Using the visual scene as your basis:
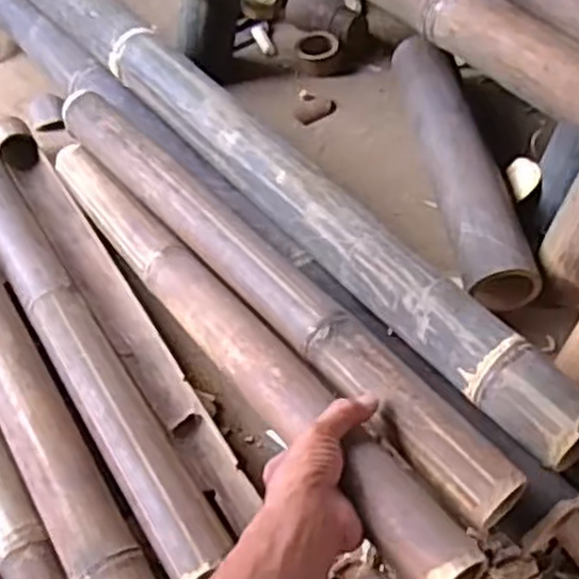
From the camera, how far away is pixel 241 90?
103.5 cm

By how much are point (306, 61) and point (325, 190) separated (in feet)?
1.10

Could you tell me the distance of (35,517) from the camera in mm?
650

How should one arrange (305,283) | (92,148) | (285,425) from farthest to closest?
(92,148), (305,283), (285,425)

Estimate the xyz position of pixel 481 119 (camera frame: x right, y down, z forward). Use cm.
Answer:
(22.7, -19.7, 93.8)

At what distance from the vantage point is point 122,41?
0.90 m

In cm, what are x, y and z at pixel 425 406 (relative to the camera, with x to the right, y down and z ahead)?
(10.6, 9.2, 59.9)

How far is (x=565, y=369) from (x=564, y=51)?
0.27 meters

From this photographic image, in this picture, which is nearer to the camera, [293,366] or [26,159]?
[293,366]

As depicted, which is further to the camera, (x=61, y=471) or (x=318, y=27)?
(x=318, y=27)

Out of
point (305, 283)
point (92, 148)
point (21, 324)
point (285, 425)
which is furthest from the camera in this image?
point (92, 148)

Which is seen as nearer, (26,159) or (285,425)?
(285,425)

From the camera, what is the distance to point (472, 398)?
24.28 inches

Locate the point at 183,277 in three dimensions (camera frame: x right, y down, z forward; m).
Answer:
(-0.097, -0.009, 0.733)

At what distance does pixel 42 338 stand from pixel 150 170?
0.20m

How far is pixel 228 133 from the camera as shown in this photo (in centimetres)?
78.9

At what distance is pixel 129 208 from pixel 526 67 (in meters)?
0.40

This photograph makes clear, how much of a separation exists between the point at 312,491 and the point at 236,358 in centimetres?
17.1

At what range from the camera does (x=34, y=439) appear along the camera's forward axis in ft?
2.21

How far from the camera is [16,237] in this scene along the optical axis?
83.8cm

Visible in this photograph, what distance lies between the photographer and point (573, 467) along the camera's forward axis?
0.60 m

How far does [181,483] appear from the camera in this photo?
64.5cm

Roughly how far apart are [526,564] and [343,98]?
1.965 ft
